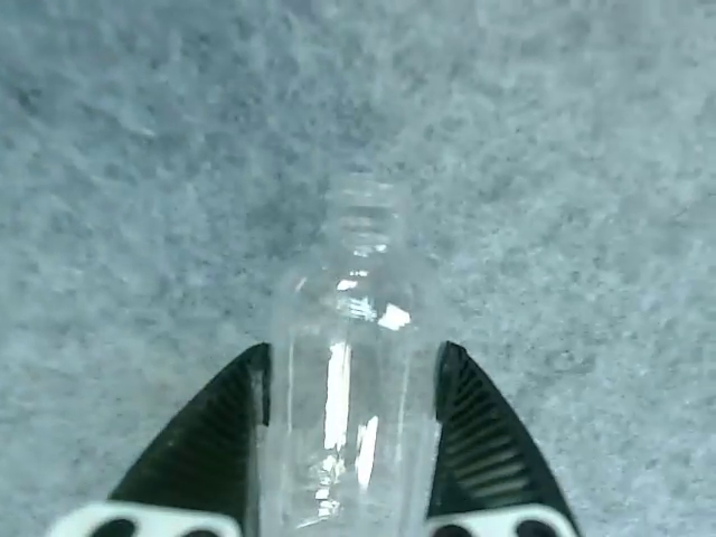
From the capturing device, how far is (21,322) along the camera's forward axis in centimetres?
12.5

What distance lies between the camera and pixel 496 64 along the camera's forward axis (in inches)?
4.46

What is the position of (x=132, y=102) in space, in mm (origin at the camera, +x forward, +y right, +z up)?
(110, -52, 36)

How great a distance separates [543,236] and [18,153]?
0.408ft

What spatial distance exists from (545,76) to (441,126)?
0.085ft

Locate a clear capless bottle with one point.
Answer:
(358, 280)

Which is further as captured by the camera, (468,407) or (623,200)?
(623,200)

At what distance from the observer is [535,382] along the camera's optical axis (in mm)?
145

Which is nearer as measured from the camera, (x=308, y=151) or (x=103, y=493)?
(x=308, y=151)

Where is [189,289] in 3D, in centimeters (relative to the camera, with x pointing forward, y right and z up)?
(12.6, -4.6, -0.5)

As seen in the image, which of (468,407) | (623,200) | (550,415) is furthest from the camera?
(550,415)

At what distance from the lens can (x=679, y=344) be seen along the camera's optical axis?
0.145 metres

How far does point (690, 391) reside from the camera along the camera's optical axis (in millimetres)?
151

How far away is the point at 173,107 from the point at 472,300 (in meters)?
0.086

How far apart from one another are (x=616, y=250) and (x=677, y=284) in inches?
0.85

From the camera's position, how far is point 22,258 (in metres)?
0.120

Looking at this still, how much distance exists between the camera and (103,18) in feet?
0.339

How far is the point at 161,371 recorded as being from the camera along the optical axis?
13.4cm
